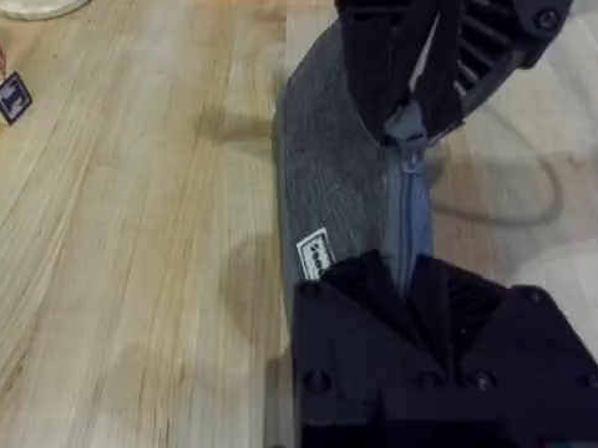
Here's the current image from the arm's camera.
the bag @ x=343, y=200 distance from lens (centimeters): 21.5
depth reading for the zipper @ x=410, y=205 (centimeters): 19.5
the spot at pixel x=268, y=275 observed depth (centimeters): 27.3
